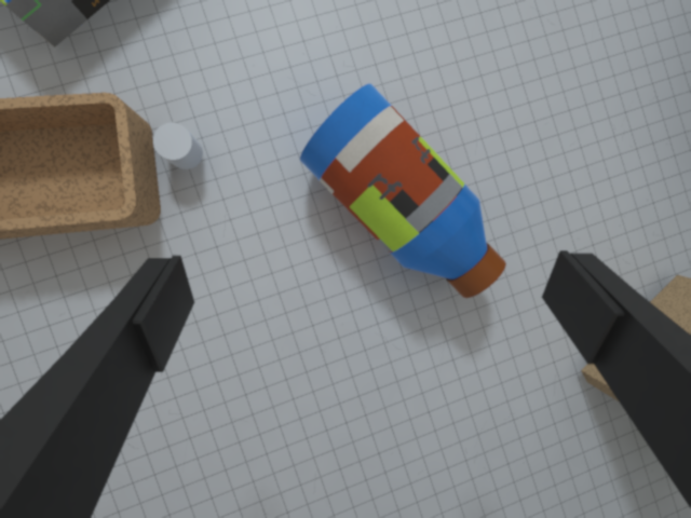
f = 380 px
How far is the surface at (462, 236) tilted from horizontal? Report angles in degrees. 31
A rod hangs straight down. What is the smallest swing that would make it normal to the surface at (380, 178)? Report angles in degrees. 22
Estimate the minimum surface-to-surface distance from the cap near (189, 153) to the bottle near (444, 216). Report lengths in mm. 57
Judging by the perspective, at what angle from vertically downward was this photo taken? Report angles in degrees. 6
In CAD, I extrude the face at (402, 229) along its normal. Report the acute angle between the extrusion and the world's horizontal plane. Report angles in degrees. 47
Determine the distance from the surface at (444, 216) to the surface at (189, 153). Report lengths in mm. 136
